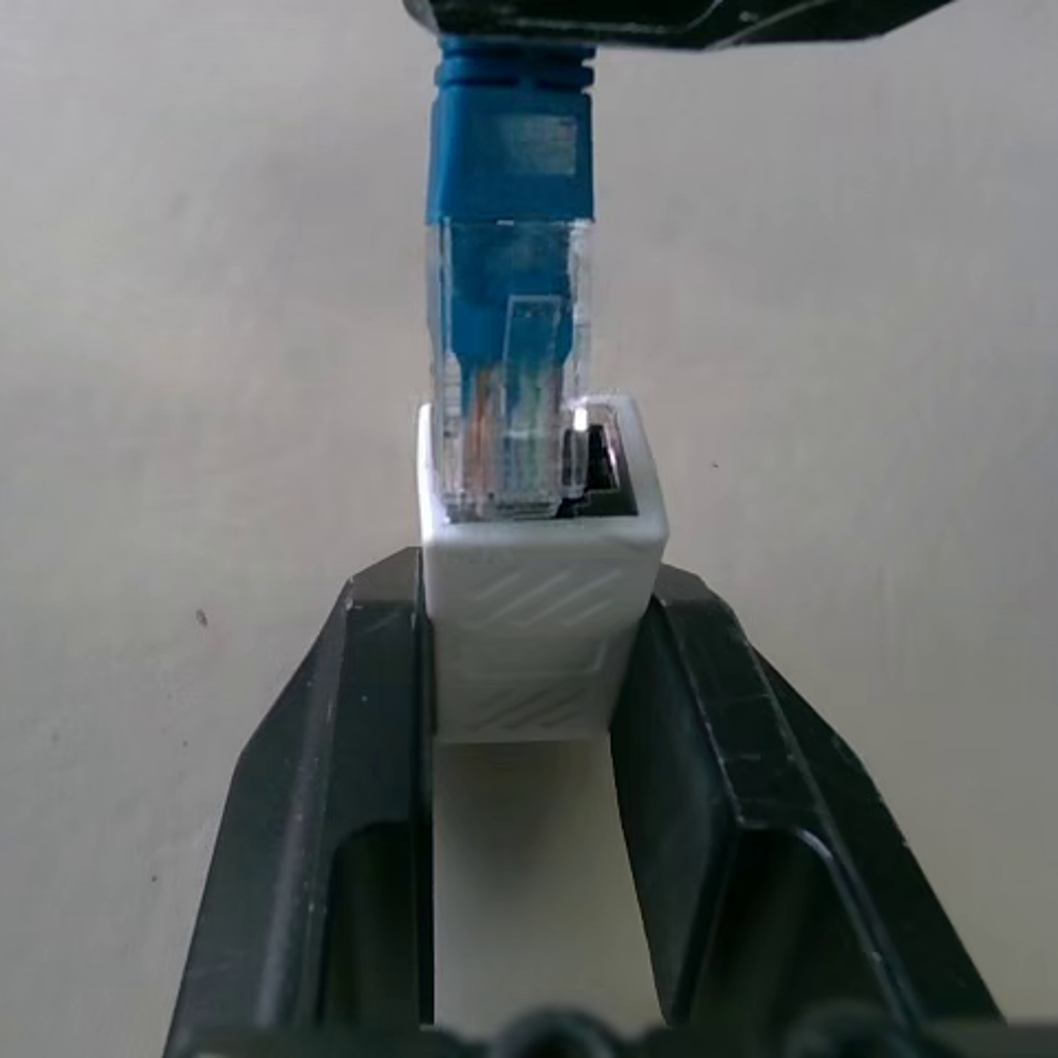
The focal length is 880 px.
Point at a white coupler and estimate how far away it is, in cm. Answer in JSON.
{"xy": [538, 620], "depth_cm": 7.9}
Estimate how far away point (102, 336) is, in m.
0.126
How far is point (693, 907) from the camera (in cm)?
6.6
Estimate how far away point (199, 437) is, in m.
0.119
